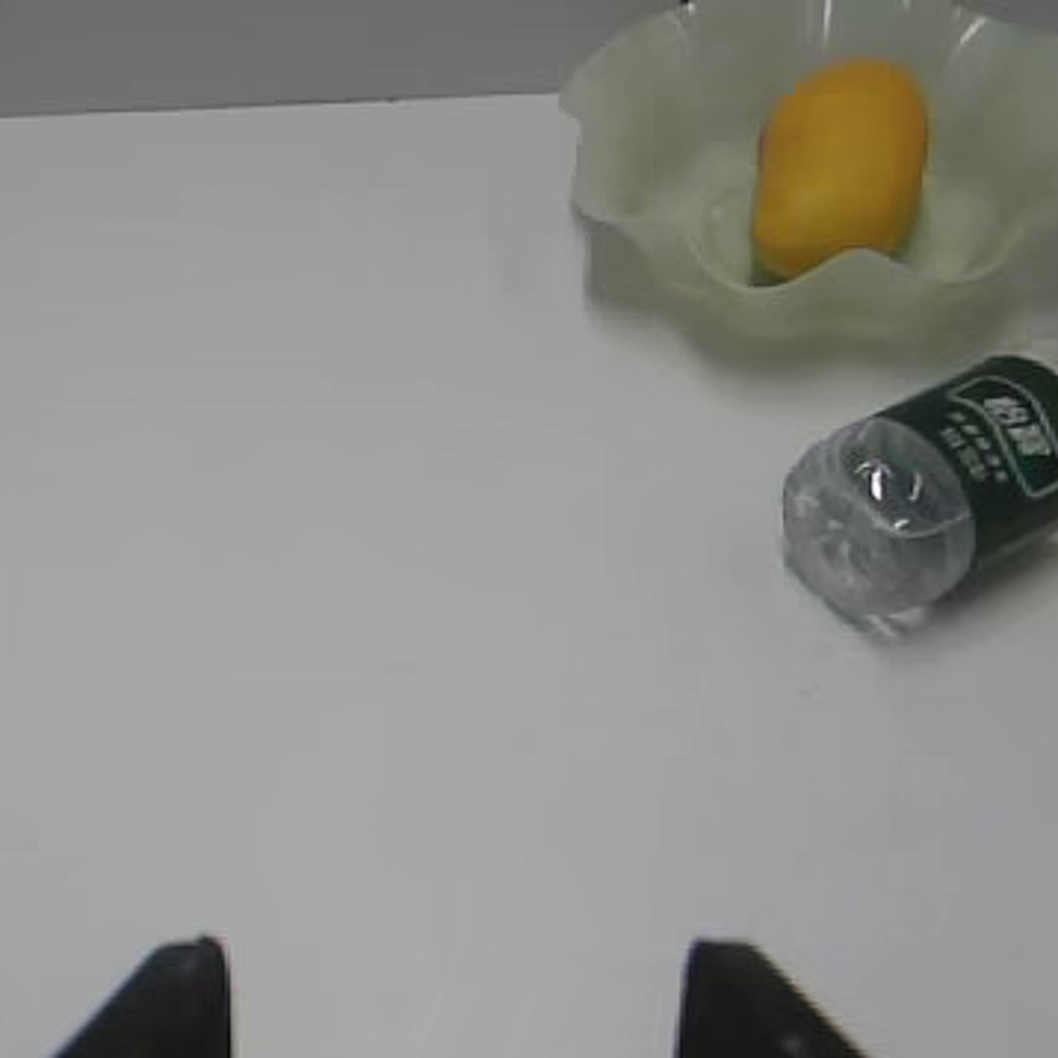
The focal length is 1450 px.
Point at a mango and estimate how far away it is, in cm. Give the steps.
Position in the image: (846, 140)
Edge pixels: (760, 168), (923, 168)
Span in the image = 923 - 760 = 163 px
Physical span ≈ 5.9 cm
Depth = focal length * physical span / span in the image = 1450 * 5.9 / 163 = 52.5 cm
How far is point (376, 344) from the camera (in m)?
0.562
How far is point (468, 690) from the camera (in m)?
0.442
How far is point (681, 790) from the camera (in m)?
0.413
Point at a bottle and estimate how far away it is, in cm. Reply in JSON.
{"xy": [997, 456], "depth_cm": 42.0}
